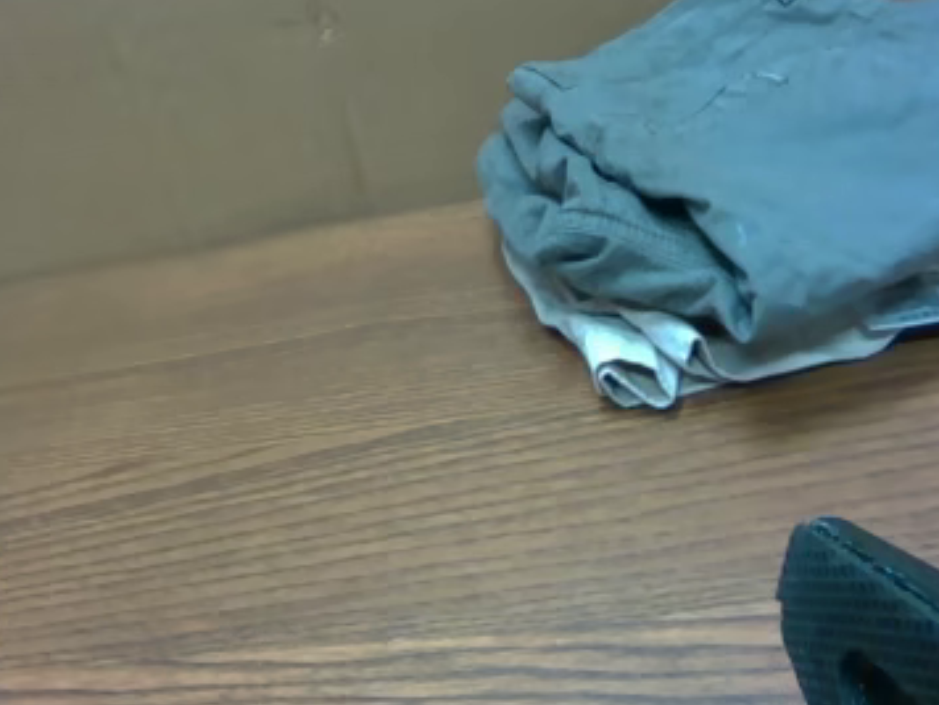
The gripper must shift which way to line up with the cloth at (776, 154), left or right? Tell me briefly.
Right!
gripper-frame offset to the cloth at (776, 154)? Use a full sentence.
Shift 17.7 centimeters to the right, 5.1 centimeters down and 29.8 centimeters forward.
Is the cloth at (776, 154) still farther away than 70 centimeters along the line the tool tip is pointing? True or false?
false
